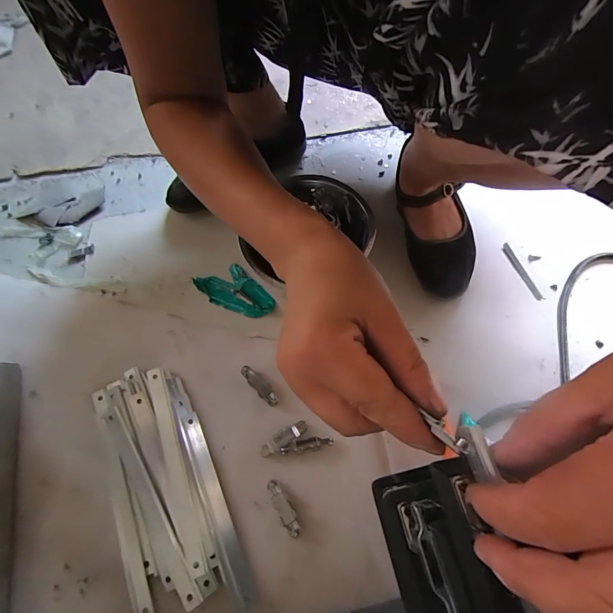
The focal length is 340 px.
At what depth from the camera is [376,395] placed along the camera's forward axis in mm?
159

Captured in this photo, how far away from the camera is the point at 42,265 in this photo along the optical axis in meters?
0.513

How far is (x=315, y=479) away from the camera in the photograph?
0.382 meters

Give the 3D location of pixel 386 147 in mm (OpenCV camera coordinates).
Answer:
(141, -281, 596)

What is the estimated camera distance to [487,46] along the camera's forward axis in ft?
0.504

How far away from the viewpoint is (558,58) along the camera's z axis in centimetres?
13.7

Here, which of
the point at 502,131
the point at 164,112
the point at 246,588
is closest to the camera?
the point at 502,131

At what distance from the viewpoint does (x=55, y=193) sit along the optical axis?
1.824ft

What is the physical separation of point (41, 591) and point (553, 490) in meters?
0.476

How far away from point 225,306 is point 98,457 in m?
0.233

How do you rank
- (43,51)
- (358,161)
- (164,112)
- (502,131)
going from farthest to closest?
(43,51) → (358,161) → (164,112) → (502,131)

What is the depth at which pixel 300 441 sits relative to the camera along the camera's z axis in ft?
1.267

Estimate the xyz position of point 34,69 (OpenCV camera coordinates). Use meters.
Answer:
(-0.560, -0.488, 0.695)

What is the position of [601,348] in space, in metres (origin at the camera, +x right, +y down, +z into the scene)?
(0.385, 0.054, 0.440)

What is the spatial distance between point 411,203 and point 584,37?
1.187 feet

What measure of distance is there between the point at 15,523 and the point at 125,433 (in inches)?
5.61

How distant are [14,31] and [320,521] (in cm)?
110.0

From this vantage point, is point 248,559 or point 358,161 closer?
point 248,559

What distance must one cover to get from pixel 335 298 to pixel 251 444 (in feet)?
0.920

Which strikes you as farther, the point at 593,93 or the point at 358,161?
the point at 358,161

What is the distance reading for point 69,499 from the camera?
0.376 meters

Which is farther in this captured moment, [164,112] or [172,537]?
[172,537]

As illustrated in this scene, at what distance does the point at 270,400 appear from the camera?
0.404m
